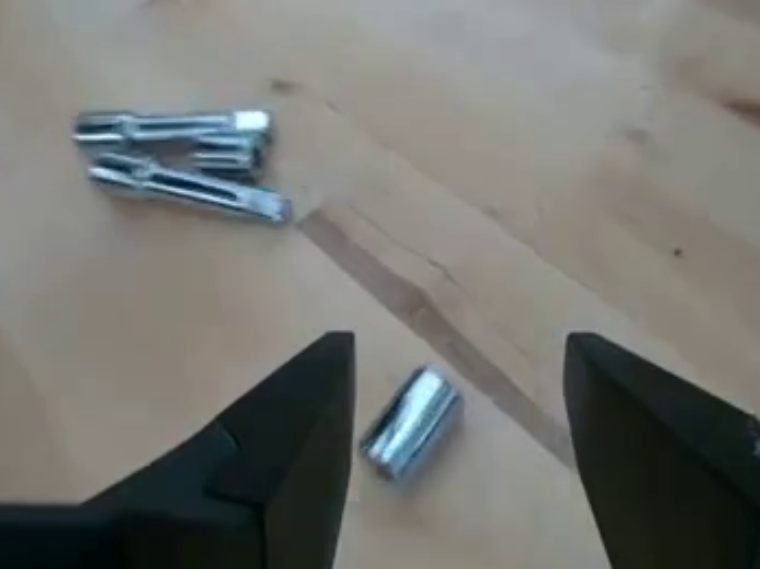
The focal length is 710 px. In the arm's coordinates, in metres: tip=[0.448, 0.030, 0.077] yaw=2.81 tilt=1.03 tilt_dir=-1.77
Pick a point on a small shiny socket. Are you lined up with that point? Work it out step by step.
Small shiny socket: pixel (410, 427)
Going straight down, the gripper lands at: (508, 506)
Gap right in the picture ≈ -0.021 m
Gap up in the picture ≈ 0.016 m
Picture right, in the arm's axes = (cos(yaw), sin(yaw)) = (cos(2.81), sin(2.81)) = (-0.946, 0.326)
Picture up, in the arm's axes = (-sin(yaw), cos(yaw)) = (-0.326, -0.946)
Move = gap right × picture right + gap up × picture up = -0.021 × (-0.946, 0.326) + 0.016 × (-0.326, -0.946) = (0.015, -0.022) m
Goal = tip + move = (0.448, 0.030) + (0.015, -0.022) = (0.463, 0.008) m
Distance to move = √(0.015² + (-0.022)²) = 0.027 m
Lined up (within 0.02 m)? 0.027 ≥ 0.02, so no
